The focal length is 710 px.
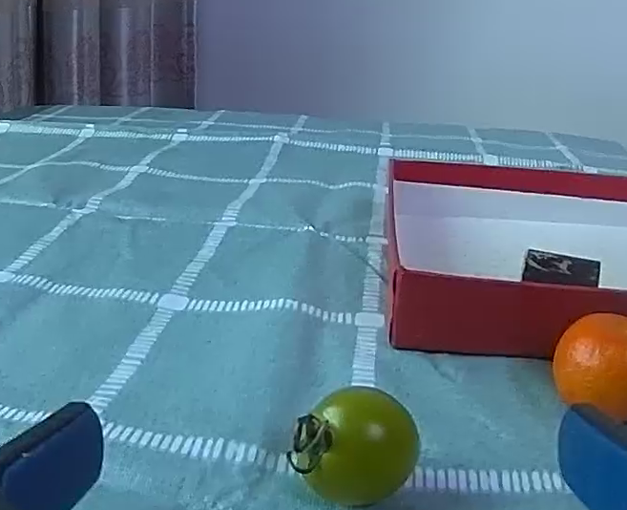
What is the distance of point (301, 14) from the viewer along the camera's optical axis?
1.302 metres

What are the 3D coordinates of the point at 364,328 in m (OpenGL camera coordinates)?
(0.021, -0.031, -0.298)

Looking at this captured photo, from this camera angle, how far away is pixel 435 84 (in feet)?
4.119

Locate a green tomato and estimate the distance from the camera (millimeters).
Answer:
[359,446], 185 millimeters

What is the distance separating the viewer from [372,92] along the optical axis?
1.301m

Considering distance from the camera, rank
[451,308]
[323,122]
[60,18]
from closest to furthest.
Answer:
[451,308]
[323,122]
[60,18]

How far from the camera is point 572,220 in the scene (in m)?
0.435

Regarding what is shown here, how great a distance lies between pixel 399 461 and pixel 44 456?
10.5 cm

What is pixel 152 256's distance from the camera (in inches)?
14.21

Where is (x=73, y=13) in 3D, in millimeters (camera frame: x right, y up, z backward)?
(-377, 373, -1022)

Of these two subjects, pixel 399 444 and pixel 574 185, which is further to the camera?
pixel 574 185

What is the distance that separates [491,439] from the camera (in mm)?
227

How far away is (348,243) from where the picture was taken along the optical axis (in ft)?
1.283

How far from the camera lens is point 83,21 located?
1.042 metres

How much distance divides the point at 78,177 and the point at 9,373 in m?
0.268

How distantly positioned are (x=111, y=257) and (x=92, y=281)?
1.17 inches

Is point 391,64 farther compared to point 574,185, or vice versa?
point 391,64

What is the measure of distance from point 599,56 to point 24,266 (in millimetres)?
1081
